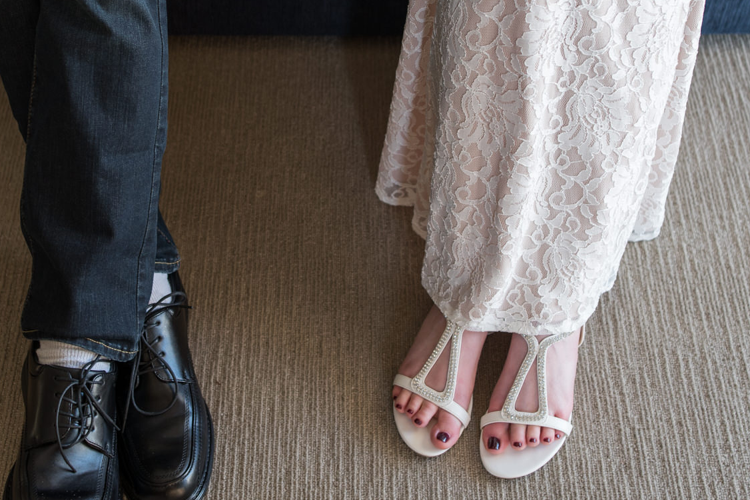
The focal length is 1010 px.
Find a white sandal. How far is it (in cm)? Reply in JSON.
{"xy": [519, 417], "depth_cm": 105.0}
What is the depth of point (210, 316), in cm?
117.2
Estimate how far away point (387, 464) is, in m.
1.052
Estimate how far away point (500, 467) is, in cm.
104.0
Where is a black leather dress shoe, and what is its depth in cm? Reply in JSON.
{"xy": [165, 416], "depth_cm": 102.2}
